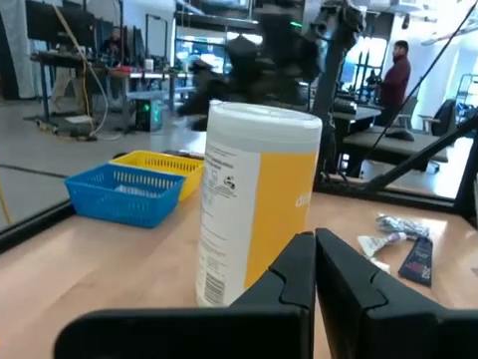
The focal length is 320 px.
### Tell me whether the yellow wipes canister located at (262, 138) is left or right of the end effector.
Left

